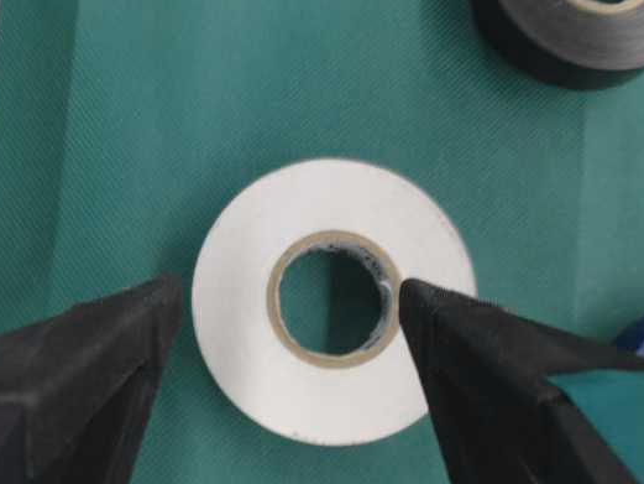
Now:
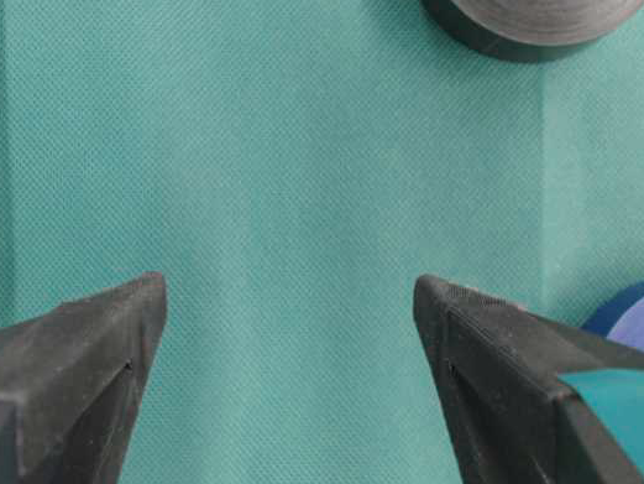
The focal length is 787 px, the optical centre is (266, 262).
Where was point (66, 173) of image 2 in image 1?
[120, 142]
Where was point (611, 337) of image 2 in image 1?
[642, 349]
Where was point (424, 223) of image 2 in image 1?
[464, 228]
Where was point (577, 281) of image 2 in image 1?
[607, 300]
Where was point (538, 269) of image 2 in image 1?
[570, 284]
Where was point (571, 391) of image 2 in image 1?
on the gripper
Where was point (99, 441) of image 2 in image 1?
on the gripper
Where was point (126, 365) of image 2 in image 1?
on the gripper
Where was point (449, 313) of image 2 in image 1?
on the gripper
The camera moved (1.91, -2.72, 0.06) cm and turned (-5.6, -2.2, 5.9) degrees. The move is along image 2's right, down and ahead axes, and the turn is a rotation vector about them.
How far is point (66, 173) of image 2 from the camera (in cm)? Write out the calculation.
In image 1: (120, 142)
Lens distortion: small
With the camera's turn undone = (120, 142) rotated by (5.6, 2.2, -5.9) degrees = (133, 77)
Disparity in y = 77 - 173 = -96 px
Pixels from centre = 77 - 262 = -185 px
Depth = (focal length * move down - pixels from centre * move ahead) / disparity = (787 * (-2.72) - (-185) * 0.06) / (-96) = (-2140.64 - (-11.1)) / (-96) = -2129.54 / (-96) = 22.2 cm
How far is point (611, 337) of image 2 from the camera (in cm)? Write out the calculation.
In image 1: (642, 349)
Lens distortion: small
With the camera's turn undone = (642, 349) rotated by (5.6, 2.2, -5.9) degrees = (681, 232)
Disparity in y = 232 - 337 = -105 px
Pixels from centre = 232 - 262 = -30 px
Depth = (focal length * move down - pixels from centre * move ahead) / disparity = (787 * (-2.72) - (-30) * 0.06) / (-105) = (-2140.64 - (-1.8)) / (-105) = -2138.84 / (-105) = 20.4 cm
